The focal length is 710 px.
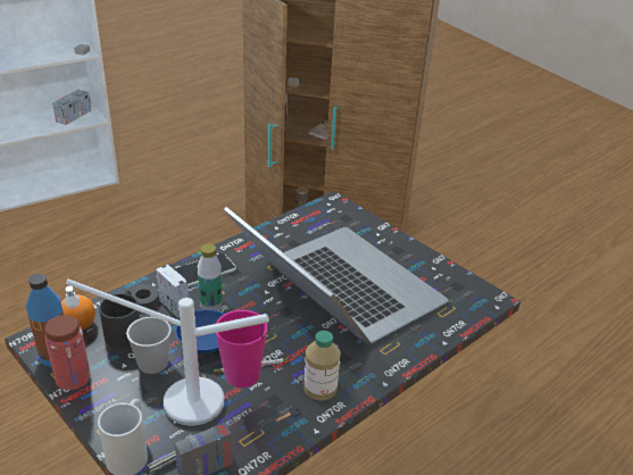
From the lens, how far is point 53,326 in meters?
1.21

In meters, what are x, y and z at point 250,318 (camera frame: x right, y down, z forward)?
(-0.106, 0.131, 1.138)

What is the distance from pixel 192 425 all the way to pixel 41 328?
0.33m

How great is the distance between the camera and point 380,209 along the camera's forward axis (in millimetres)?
2901

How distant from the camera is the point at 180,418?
3.976 ft

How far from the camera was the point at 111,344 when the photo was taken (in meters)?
1.36

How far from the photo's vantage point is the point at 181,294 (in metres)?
1.42

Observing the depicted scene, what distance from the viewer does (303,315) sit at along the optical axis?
1.47 m

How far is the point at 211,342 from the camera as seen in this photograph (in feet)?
4.54

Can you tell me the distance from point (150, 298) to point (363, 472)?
0.94 meters

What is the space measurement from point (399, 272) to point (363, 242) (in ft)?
0.43

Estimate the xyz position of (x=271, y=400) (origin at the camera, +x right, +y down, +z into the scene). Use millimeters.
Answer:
(-82, 294, 1274)

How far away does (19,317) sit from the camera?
250.8cm

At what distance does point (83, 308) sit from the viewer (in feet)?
4.48

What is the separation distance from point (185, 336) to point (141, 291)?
371mm

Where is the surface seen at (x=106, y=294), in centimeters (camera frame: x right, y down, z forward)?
(-33.5, 9.1, 112.0)
